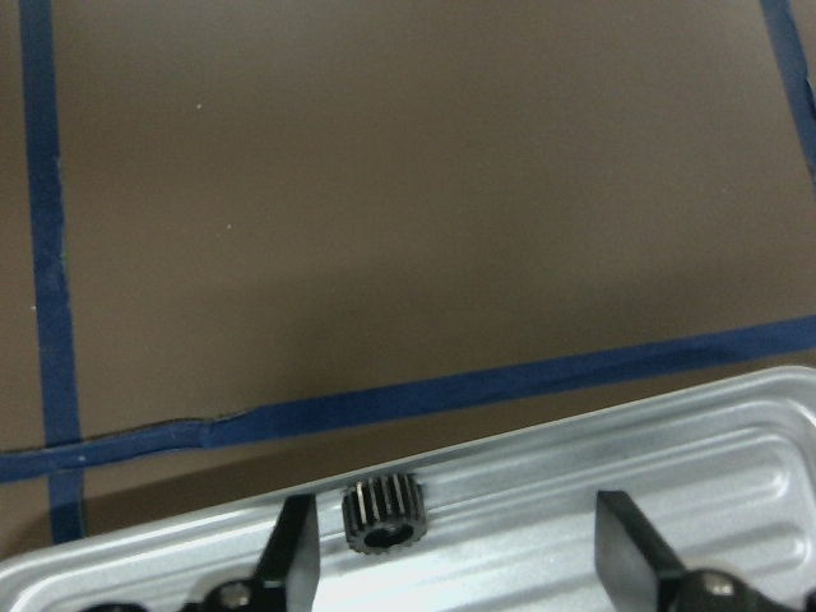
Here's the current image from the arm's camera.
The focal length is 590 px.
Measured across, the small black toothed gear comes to 21 mm.
